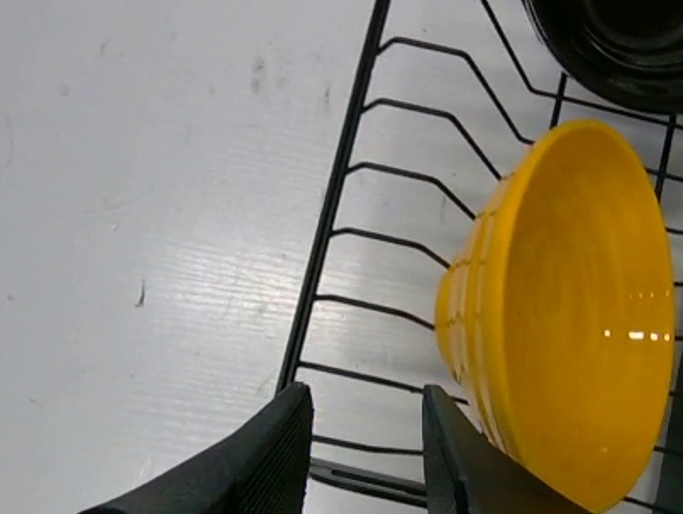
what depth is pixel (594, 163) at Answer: Pixel (594, 163) has a depth from the camera of 22.1 cm.
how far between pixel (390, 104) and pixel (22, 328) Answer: distance from pixel (390, 104) to pixel (22, 328) is roughly 22.9 cm
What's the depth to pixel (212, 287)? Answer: The depth of pixel (212, 287) is 35.6 cm.
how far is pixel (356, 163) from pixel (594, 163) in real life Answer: The distance of pixel (594, 163) from pixel (356, 163) is about 16.2 cm.
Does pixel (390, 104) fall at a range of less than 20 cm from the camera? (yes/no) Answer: No
